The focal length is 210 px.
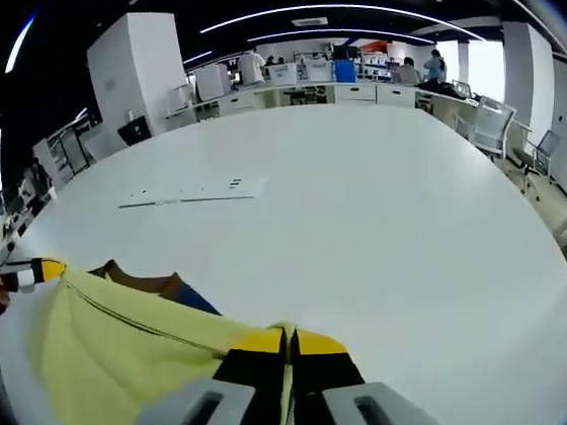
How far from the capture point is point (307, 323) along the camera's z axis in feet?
0.418

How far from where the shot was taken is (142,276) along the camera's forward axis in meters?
0.180

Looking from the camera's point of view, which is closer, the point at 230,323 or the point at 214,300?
the point at 230,323

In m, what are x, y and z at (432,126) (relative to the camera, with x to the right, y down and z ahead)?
(0.400, -0.242, 0.443)

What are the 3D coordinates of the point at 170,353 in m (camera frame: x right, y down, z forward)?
(-0.078, 0.094, 0.107)

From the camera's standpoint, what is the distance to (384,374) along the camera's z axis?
88 millimetres

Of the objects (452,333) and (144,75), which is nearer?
(452,333)

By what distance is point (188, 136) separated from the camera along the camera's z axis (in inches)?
25.66

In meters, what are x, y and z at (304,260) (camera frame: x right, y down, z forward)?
(0.017, 0.039, 0.171)

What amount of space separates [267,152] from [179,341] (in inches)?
12.97

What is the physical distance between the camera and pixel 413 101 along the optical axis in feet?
5.218

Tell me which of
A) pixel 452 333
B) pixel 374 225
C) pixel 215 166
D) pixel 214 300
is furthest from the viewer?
pixel 215 166

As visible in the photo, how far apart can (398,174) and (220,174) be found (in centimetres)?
26.9

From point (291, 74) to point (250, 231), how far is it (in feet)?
6.679

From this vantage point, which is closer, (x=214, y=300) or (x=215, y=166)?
(x=214, y=300)

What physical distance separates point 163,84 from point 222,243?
9.922 feet

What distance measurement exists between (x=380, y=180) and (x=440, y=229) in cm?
10.5

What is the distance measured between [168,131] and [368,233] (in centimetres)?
286.6

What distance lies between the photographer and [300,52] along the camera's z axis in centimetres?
496.2

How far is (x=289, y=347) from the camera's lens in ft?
0.314

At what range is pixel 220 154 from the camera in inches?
16.41

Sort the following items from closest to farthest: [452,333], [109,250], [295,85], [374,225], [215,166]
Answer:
[452,333] → [374,225] → [109,250] → [215,166] → [295,85]

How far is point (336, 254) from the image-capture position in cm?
17.1
